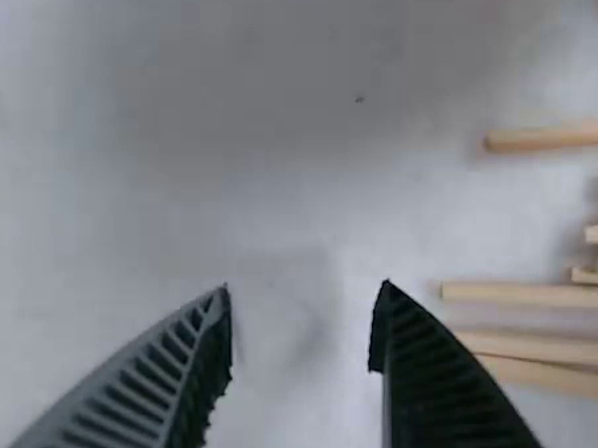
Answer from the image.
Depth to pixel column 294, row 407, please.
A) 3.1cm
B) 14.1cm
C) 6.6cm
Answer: B) 14.1cm
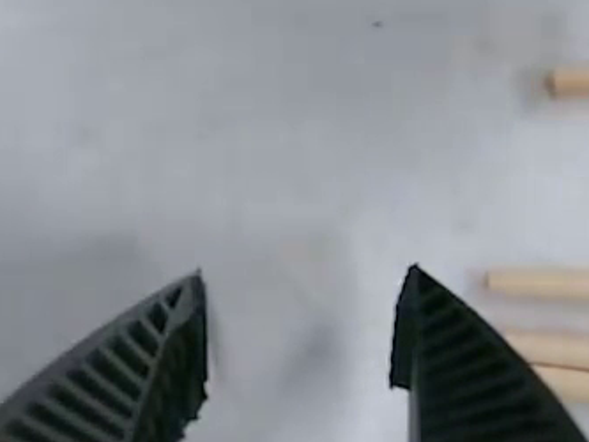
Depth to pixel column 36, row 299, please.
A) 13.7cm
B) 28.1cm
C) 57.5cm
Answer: A) 13.7cm
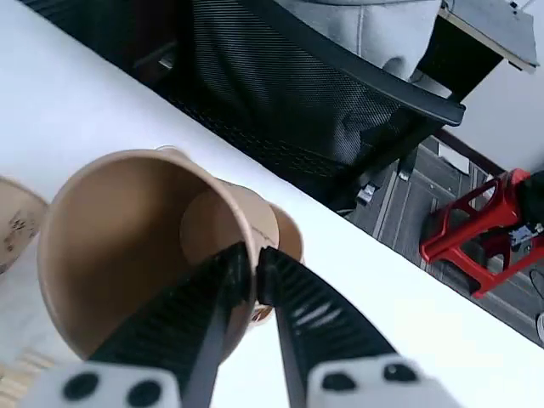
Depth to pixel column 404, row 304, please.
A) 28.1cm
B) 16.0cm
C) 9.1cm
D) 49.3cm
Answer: D) 49.3cm
